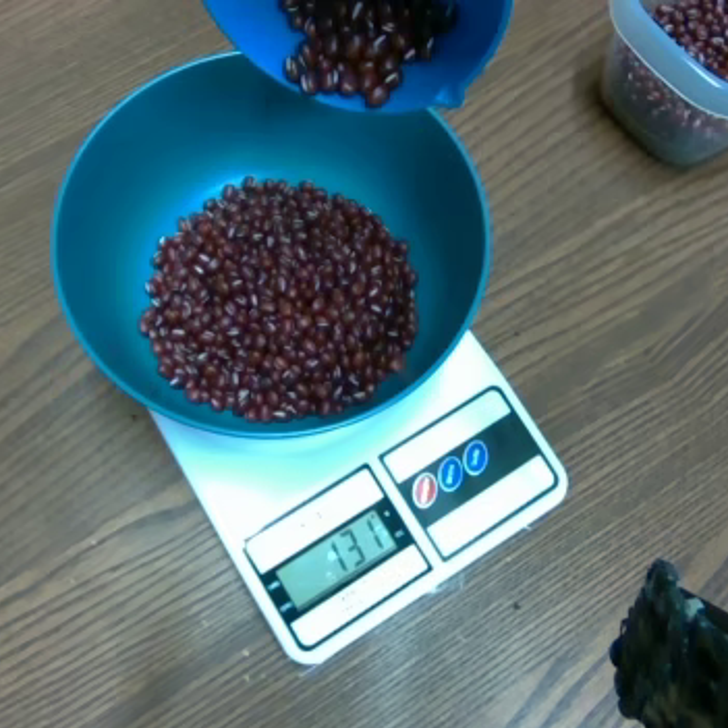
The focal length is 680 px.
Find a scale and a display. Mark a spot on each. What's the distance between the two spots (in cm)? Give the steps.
Scale: at (359, 509), depth: about 30.9 cm
Display: at (345, 552), depth: about 30.5 cm
Difference in the image plane: about 2.0 cm
Depth difference = 30.9 - 30.5 = 0.4 cm
Distance = sqrt(difference in the image plane^2 + depth difference^2) = sqrt(2.0^2 + 0.4^2) = 2.0 cm
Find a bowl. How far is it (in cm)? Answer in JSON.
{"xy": [212, 127], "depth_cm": 30.9}
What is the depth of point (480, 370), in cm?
32.9
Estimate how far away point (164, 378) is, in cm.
29.7
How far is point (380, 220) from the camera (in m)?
0.320
